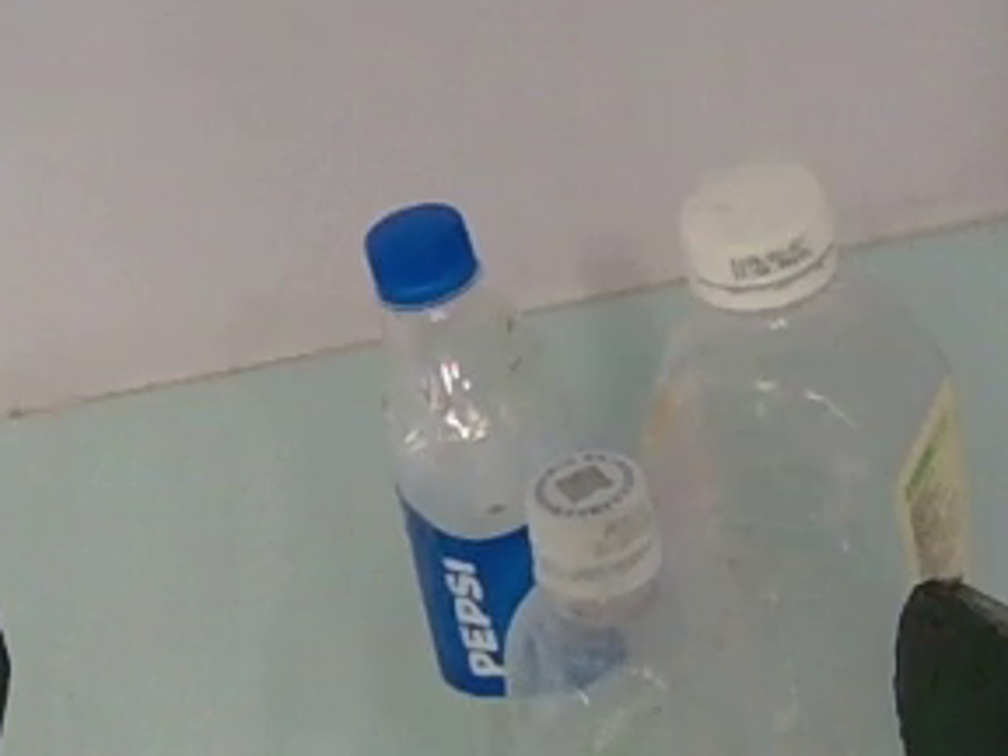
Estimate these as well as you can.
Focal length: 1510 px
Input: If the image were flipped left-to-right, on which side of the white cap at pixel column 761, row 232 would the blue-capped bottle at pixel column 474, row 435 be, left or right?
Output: right
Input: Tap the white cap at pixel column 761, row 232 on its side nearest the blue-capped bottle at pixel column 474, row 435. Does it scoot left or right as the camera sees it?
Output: right
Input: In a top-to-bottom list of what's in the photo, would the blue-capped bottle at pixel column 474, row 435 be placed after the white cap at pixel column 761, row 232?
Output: yes
